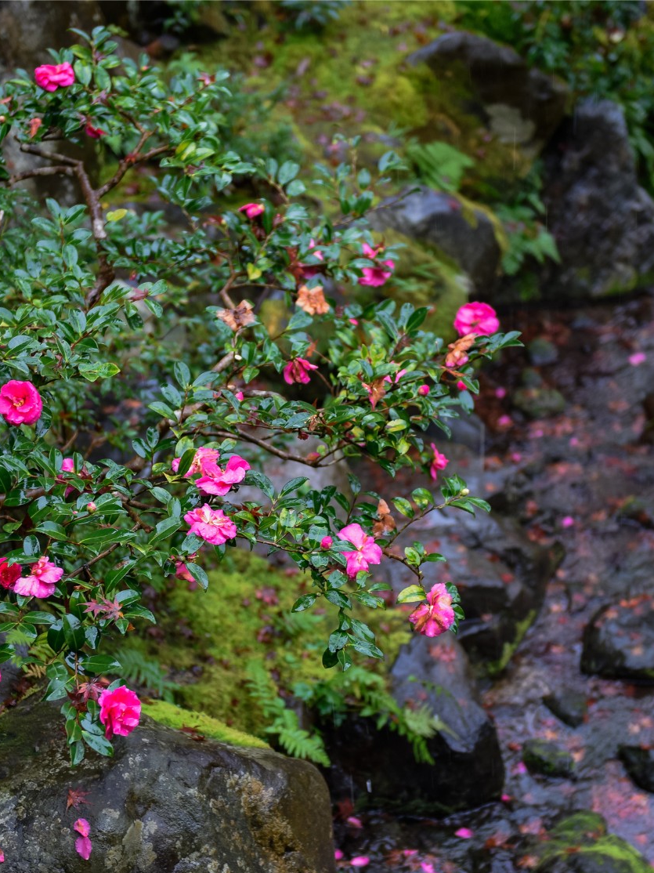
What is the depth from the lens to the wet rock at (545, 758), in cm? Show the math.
Opposite edges: (521, 758), (575, 758)
Physical size across the view ≈ 25.7 cm
Size in the image = 575 - 521 = 54 px
Focal length ≈ 980 px
Distance from the camera = focal length · physical size / size in the image = 980 · 25.7 / 54 = 466.4 cm
